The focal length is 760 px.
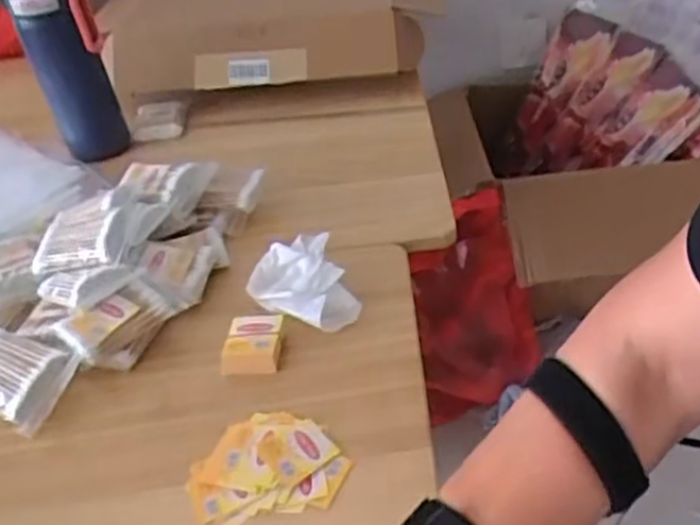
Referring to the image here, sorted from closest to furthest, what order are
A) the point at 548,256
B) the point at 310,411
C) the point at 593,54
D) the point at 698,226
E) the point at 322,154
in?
1. the point at 698,226
2. the point at 310,411
3. the point at 322,154
4. the point at 548,256
5. the point at 593,54

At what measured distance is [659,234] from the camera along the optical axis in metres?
1.11

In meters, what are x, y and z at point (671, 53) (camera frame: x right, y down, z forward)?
(0.493, -0.320, 1.096)

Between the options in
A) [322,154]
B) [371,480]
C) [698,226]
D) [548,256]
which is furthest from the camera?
[548,256]

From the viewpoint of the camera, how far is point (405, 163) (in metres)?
0.81

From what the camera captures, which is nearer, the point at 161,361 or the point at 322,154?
the point at 161,361

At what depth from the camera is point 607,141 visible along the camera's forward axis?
1154 mm

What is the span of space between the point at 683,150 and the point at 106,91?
2.670 ft

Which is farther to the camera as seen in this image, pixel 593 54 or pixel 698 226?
pixel 593 54

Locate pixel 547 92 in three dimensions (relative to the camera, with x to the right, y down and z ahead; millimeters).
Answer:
(353, -303, 1309)

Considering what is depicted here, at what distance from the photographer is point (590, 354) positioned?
0.33 meters

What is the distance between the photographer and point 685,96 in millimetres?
1085

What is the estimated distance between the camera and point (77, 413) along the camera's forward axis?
1.944ft

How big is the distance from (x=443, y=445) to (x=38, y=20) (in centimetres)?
79.6

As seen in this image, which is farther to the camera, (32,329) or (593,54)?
(593,54)

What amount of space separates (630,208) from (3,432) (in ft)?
2.84

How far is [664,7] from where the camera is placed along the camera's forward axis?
45.42 inches

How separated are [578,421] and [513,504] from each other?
0.05 metres

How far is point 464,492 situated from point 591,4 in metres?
1.13

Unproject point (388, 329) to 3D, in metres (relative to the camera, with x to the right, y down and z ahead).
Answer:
(0.031, 0.053, 0.603)

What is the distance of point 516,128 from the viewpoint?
1359mm

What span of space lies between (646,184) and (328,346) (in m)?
0.70

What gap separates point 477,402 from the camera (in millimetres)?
1187
